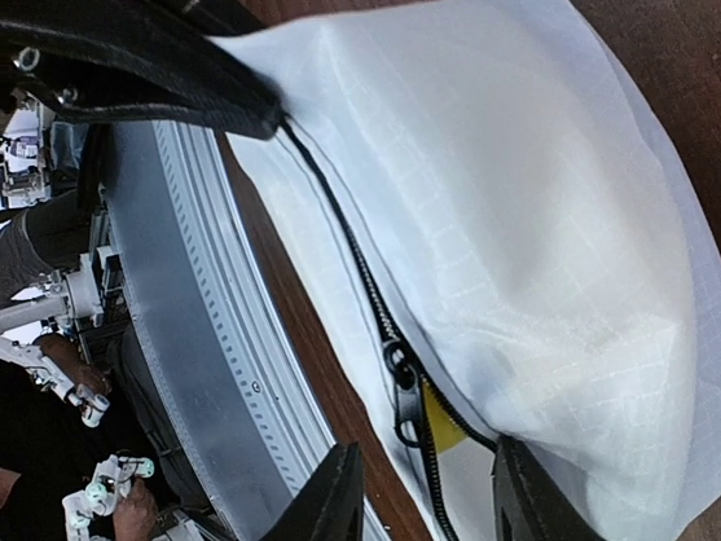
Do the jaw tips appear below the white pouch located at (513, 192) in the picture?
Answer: Yes.
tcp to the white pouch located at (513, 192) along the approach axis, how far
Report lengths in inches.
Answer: 0.2 inches.
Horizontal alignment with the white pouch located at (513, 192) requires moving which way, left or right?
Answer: Right.
